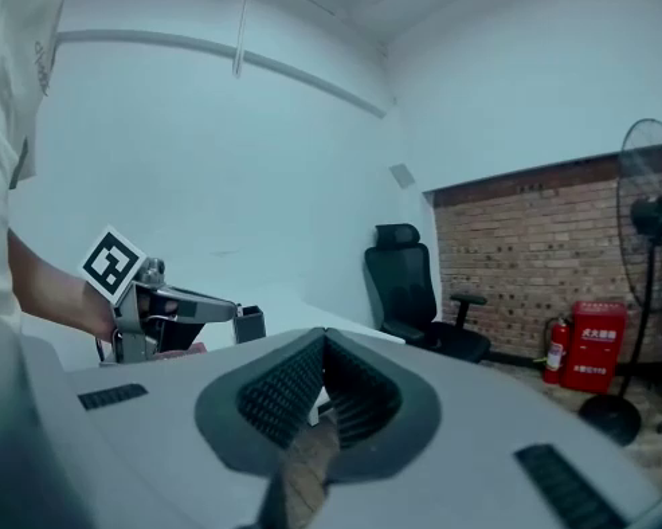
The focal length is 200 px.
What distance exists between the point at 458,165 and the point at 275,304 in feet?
5.037

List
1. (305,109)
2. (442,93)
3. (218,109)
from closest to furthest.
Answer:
1. (218,109)
2. (305,109)
3. (442,93)

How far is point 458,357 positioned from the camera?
3.038ft

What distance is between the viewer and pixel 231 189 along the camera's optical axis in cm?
80.6

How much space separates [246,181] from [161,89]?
2.015 feet

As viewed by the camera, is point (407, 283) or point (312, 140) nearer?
point (312, 140)

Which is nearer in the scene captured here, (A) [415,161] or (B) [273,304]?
(B) [273,304]

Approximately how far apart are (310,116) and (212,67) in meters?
0.624

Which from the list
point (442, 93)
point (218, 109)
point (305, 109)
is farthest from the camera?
point (442, 93)

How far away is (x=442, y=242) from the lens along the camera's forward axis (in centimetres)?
162.8

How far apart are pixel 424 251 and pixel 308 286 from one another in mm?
889

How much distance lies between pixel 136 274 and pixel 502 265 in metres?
1.856

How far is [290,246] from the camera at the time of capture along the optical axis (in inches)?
39.62

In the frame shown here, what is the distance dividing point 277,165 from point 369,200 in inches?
27.62

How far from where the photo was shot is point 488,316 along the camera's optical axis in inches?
55.09

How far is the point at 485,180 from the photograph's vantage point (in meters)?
1.236

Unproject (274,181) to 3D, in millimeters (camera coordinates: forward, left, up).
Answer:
(931, 281, 406)

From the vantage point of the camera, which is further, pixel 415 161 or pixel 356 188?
pixel 415 161

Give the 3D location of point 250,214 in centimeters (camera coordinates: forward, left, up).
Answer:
(87.1, 37.0, 22.5)

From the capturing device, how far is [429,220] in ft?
5.294

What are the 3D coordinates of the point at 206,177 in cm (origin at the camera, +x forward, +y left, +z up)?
(73.3, 53.8, 35.9)

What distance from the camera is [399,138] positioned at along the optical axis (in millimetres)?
1450

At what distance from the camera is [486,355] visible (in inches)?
54.84
